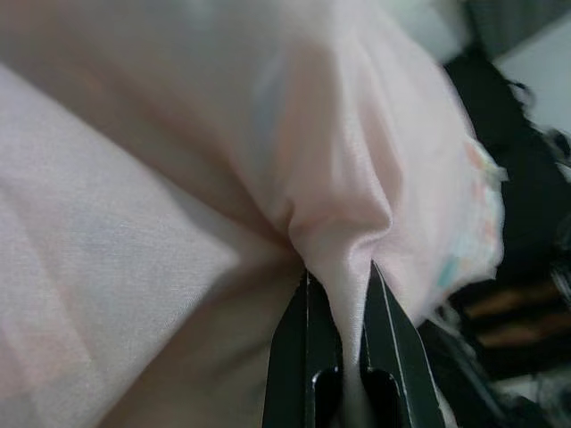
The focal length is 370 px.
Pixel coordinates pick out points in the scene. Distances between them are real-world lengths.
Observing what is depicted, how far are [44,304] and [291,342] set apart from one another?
0.047m

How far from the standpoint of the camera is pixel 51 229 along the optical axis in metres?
0.069

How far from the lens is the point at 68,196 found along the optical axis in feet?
0.239

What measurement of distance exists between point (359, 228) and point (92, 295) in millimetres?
57

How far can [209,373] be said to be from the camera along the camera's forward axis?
8.4cm

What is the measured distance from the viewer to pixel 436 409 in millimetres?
65

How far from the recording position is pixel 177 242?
0.083 m

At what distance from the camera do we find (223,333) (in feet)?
0.286

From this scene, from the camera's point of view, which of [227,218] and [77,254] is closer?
[77,254]

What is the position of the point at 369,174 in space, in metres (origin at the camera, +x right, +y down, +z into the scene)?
(0.018, -0.008, 0.080)

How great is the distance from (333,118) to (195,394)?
0.068 metres

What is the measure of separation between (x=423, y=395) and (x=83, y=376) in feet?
0.205

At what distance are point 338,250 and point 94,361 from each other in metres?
0.053

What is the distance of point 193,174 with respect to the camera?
3.59 inches

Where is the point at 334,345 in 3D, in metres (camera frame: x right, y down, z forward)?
(0.009, 0.027, 0.074)

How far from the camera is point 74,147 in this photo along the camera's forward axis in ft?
0.257

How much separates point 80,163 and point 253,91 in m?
0.040

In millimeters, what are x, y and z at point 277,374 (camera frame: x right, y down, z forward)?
(-2, 32, 70)

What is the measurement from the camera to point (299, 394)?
2.64 inches
